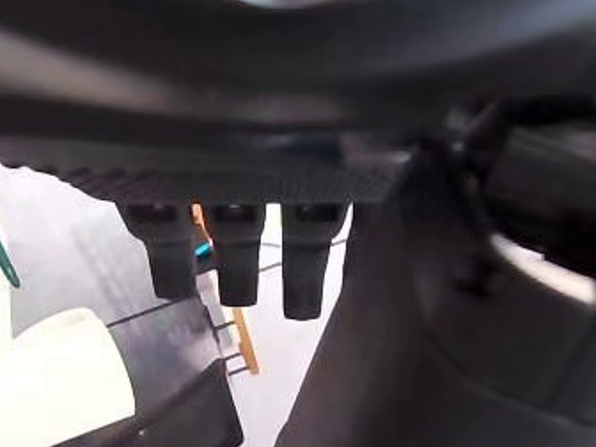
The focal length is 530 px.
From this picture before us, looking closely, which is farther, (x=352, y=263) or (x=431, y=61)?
(x=352, y=263)

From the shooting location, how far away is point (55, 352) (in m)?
0.349

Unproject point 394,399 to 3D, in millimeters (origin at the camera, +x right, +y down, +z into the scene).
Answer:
(11, 20, 58)

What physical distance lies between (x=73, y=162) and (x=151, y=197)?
14 millimetres

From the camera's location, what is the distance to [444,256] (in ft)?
0.177

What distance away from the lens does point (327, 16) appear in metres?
0.044

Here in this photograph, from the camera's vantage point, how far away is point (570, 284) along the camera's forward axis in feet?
0.160

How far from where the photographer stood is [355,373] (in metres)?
0.063

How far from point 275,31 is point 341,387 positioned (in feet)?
0.136

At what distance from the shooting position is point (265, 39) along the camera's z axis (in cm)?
4.5

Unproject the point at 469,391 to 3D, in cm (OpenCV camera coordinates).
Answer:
(1.7, 1.7, 5.3)

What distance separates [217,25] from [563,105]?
31mm

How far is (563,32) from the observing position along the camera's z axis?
4.4cm

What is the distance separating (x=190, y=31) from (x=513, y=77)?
0.026 meters

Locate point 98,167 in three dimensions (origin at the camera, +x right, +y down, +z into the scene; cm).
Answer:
(-2.3, -0.6, 6.1)

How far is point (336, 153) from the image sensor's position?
5.4 cm

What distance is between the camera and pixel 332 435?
0.217 ft
